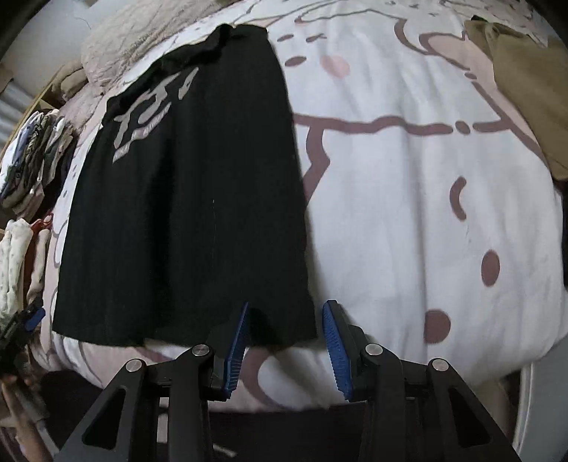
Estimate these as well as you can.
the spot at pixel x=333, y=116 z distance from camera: 16 centimeters.
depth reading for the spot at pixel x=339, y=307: 11 centimeters.
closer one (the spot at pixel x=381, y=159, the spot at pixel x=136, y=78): The spot at pixel x=381, y=159.
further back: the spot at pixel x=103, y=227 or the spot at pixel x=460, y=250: The spot at pixel x=103, y=227.
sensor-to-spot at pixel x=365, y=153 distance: 14 centimeters.
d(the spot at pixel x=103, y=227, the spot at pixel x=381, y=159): 31 centimeters.
